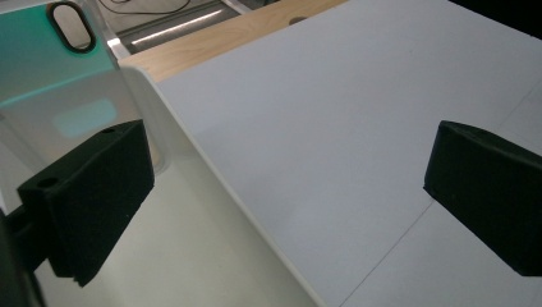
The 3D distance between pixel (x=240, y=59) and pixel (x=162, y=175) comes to 0.192 m.
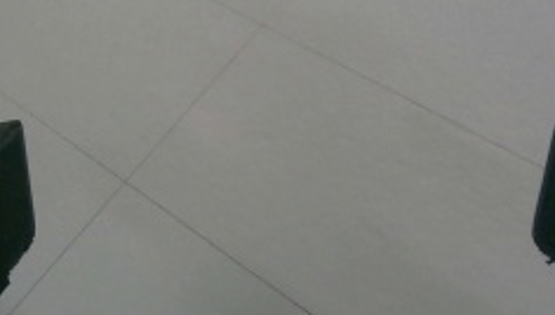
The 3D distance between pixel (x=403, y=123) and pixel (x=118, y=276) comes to 0.122 m.
